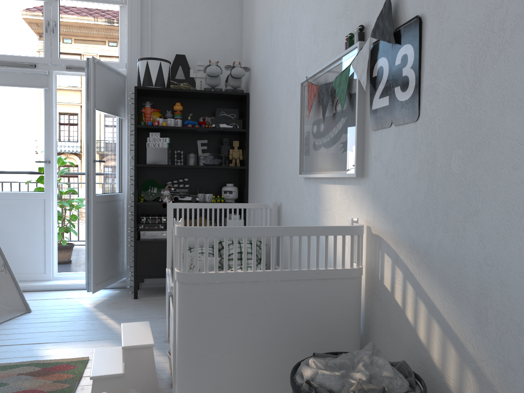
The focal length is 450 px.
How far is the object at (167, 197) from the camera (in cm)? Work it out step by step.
Opposite edges: (171, 184), (162, 206)
Physical size ≈ 19.0 cm
Size in the image = √((171 - 162)² + (206 - 184)²) = 24 px
Distance from the camera = focal length · physical size / size in the image = 450 · 19.0 / 24 = 356.2 cm
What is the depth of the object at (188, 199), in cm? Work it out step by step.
Opposite edges: (173, 199), (198, 199)
Physical size ≈ 20.9 cm
Size in the image = 198 - 173 = 25 px
Distance from the camera = focal length · physical size / size in the image = 450 · 20.9 / 25 = 376.2 cm
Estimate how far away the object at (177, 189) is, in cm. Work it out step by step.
Opposite edges: (166, 186), (189, 186)
Physical size ≈ 19.7 cm
Size in the image = 189 - 166 = 23 px
Distance from the camera = focal length · physical size / size in the image = 450 · 19.7 / 23 = 385.4 cm
